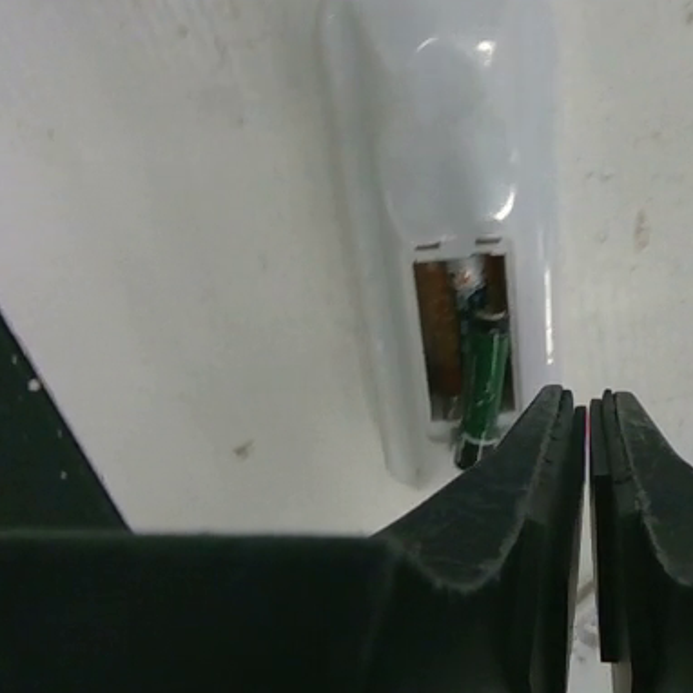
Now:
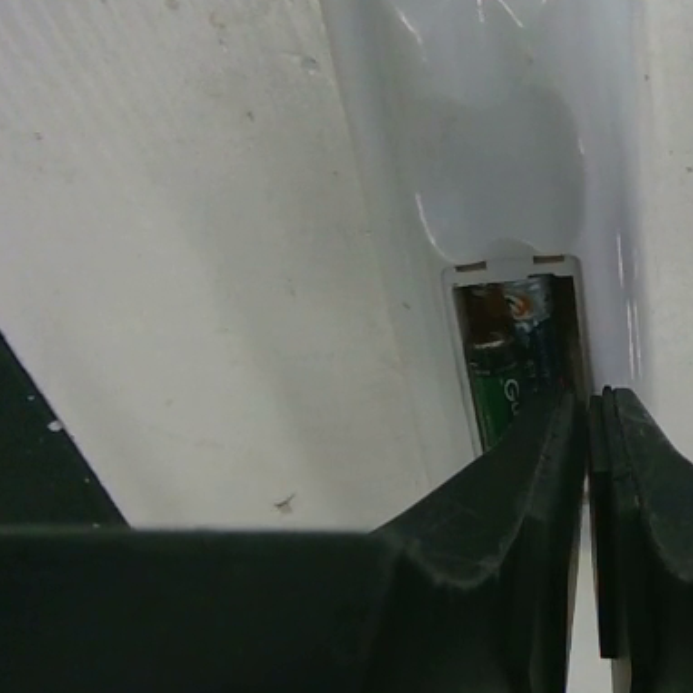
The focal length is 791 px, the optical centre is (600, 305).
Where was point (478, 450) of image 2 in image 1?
[427, 404]
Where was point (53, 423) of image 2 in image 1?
[33, 383]
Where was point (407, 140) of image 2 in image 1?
[385, 149]
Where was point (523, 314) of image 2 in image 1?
[463, 285]
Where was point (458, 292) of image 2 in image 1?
[415, 268]
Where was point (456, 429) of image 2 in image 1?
[409, 381]
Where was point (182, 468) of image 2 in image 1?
[152, 421]
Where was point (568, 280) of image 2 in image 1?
[501, 258]
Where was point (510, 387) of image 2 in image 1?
[450, 342]
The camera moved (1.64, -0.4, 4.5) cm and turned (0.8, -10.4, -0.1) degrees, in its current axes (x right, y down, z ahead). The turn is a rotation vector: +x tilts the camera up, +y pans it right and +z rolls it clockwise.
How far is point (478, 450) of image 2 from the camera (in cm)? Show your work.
Same point in image 1: (427, 404)
Lens distortion: small
Corrected for the turn = (427, 404) rotated by (-0.8, 10.4, 0.1) degrees = (573, 413)
Disparity in x = 573 - 478 = 95 px
Pixels from centre = 573 - 600 = -27 px
Depth = (focal length · move right - pixels from centre · move ahead) / disparity = (791 · 1.64 - (-27) · 4.5) / 95 = (1297.24 - (-121.5)) / 95 = 1418.74 / 95 = 14.9 cm
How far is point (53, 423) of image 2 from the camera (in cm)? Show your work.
Same point in image 1: (33, 383)
Lens distortion: too large to triangulate
Depth ≈ 17.1 cm
